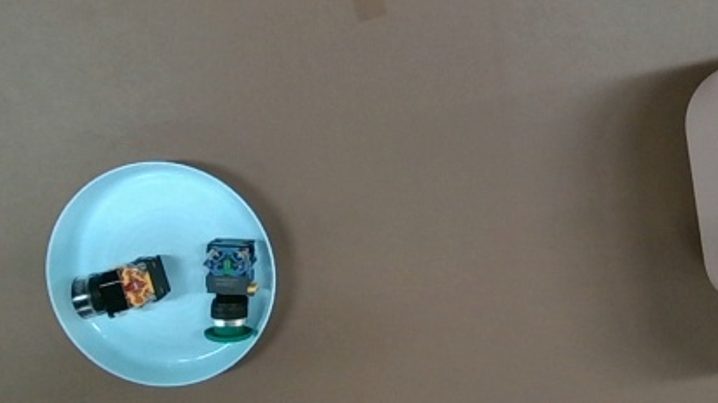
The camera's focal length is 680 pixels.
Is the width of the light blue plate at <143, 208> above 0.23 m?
nope
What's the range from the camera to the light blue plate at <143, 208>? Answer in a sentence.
The light blue plate at <143, 208> has a depth from the camera of 0.550 m.
